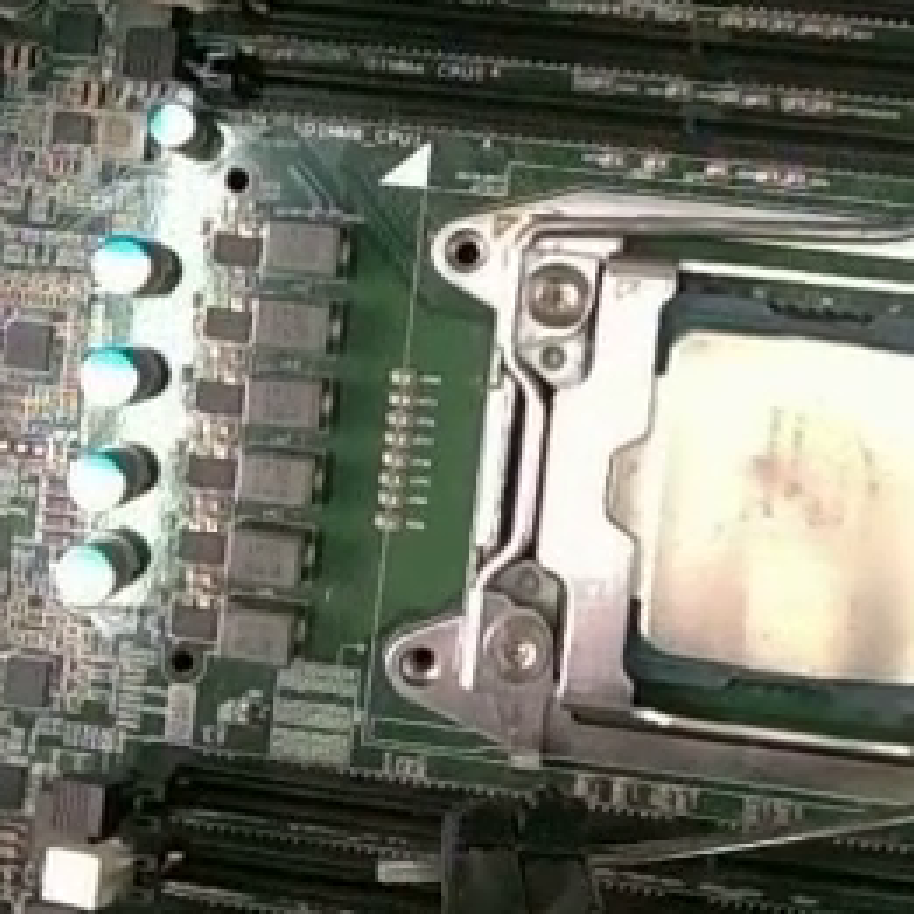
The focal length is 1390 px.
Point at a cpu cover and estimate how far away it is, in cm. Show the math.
Position in the image: (562, 428)
Opposite edges: (775, 782), (834, 222)
Size in pixels = sqrt((834 - 775)^2 + (782 - 222)^2) = 563 px
Physical size ≈ 7.4 cm
Depth = focal length * physical size / size in pixels = 1390 * 7.4 / 563 = 18.3 cm
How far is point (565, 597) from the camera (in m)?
0.179
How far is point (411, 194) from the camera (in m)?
0.189
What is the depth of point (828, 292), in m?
0.183
